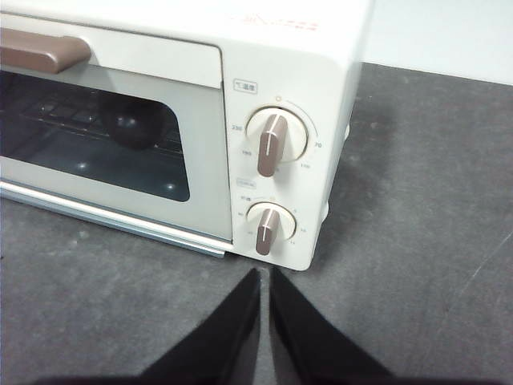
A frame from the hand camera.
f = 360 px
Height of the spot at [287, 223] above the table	8.3 cm.
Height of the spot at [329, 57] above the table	20.2 cm.
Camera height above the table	27.3 cm.
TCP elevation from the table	16.6 cm.
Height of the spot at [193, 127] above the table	14.4 cm.
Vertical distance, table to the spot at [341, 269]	0.0 cm.
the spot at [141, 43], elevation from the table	19.4 cm.
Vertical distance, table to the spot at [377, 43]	3.8 cm.
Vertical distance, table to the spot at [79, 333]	0.0 cm.
